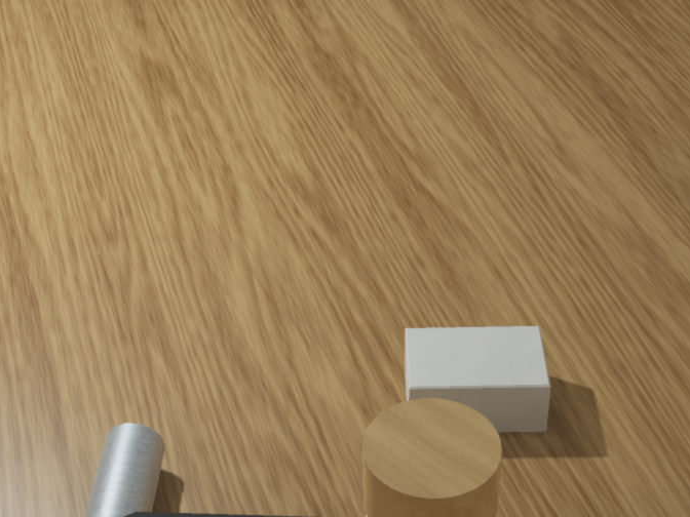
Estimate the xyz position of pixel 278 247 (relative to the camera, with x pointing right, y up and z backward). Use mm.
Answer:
(-36, 6, -733)

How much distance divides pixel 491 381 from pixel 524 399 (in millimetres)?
17

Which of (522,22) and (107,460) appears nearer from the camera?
(107,460)

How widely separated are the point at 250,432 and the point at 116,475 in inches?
3.03

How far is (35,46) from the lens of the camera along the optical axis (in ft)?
3.001

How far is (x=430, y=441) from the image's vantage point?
297 millimetres

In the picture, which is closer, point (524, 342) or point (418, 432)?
point (418, 432)

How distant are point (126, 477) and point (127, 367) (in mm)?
101

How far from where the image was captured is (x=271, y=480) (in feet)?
1.970

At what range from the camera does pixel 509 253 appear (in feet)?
2.378

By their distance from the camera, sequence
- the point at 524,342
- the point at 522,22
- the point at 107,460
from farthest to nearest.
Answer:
the point at 522,22 > the point at 524,342 > the point at 107,460

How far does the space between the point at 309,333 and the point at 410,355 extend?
0.075 m

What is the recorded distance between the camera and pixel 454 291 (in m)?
0.701

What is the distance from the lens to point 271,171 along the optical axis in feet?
2.594

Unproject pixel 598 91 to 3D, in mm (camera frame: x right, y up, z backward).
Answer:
(157, 103, -852)

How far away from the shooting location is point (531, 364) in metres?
0.613

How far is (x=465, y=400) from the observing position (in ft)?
1.994

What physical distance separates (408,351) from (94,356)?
0.518ft

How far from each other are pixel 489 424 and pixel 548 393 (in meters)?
0.311

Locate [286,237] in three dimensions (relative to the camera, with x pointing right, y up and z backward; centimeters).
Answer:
(-3.1, 1.1, -74.0)

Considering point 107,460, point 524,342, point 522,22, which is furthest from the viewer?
point 522,22

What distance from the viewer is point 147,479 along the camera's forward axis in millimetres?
574
